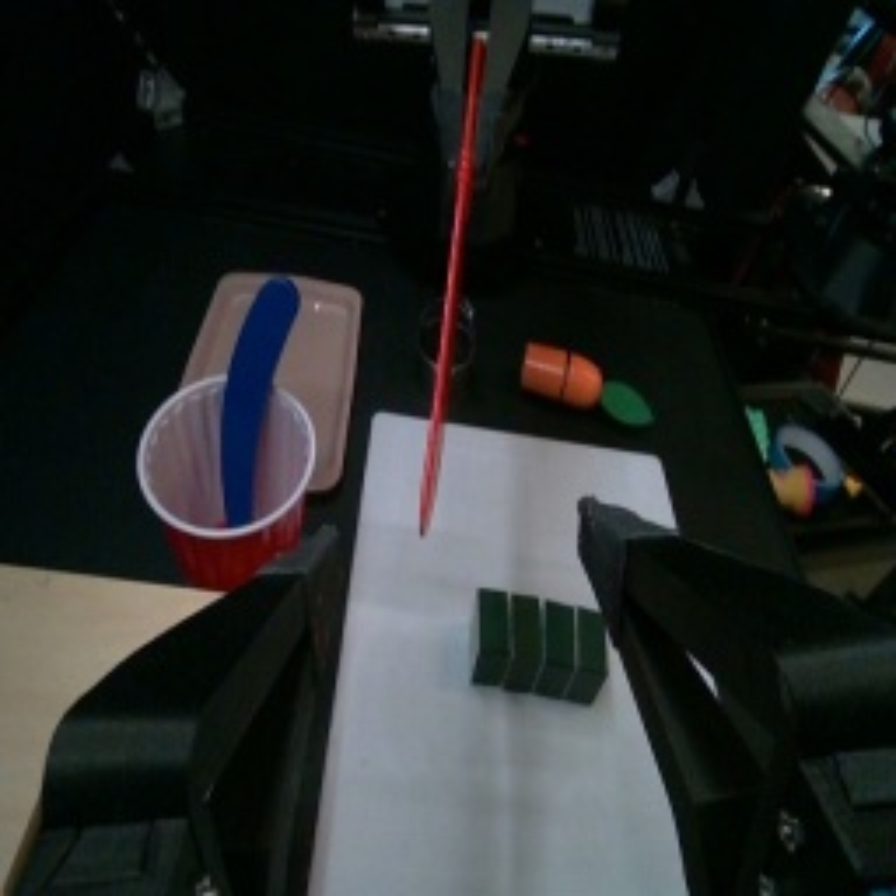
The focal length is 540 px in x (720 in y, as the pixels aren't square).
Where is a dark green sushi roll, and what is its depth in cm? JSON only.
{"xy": [526, 642], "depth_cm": 38.3}
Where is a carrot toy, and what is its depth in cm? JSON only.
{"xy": [561, 365], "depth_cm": 57.8}
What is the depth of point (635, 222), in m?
0.867
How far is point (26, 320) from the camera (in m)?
0.567
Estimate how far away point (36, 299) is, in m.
0.587
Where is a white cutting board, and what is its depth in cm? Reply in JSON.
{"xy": [439, 789], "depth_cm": 36.4}
